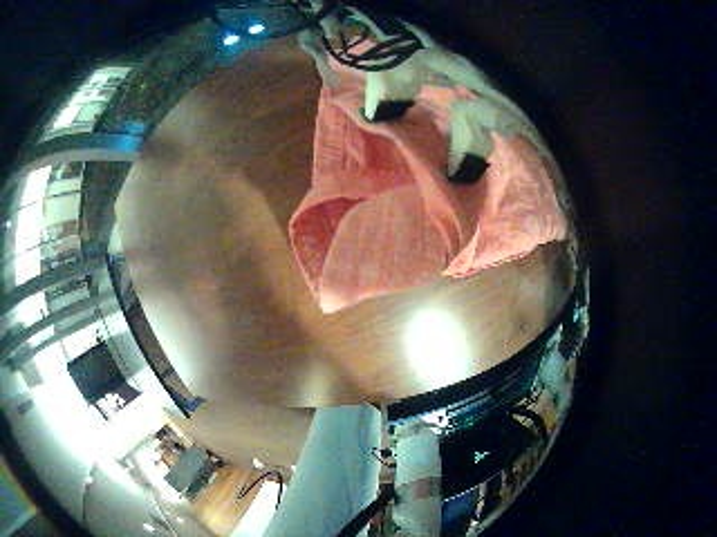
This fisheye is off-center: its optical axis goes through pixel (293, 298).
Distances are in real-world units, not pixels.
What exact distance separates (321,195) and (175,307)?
30.7 centimetres

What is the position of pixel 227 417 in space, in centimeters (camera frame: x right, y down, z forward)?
(-94.2, 176.8, 204.7)

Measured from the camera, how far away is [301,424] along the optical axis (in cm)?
149.1

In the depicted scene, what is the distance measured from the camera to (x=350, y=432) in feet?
2.533

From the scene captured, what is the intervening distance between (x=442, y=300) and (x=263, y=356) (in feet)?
0.768

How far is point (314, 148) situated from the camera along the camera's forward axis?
12.6cm

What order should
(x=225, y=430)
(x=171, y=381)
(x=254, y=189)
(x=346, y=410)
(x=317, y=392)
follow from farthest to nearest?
(x=225, y=430)
(x=171, y=381)
(x=346, y=410)
(x=317, y=392)
(x=254, y=189)

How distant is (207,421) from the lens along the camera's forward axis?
97.65 inches

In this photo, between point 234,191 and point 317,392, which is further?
point 317,392

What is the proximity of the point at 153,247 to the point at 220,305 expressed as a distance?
0.641 ft

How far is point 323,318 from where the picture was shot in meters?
0.184

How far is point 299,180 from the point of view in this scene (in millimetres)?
146

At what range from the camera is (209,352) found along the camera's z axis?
282 millimetres

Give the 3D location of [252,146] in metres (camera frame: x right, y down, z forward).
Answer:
(-0.045, -0.173, 0.146)

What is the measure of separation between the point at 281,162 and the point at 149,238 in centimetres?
29.1

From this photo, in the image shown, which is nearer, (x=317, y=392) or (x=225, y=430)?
(x=317, y=392)

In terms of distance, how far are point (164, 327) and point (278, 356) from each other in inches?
11.40

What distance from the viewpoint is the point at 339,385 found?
0.206m

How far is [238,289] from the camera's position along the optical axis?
21.2 cm

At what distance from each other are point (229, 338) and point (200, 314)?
0.066 metres

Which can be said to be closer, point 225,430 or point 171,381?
point 171,381

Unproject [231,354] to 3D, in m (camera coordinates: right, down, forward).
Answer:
(-0.098, 0.094, 0.259)

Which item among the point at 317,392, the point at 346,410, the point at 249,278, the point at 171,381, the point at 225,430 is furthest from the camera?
the point at 225,430
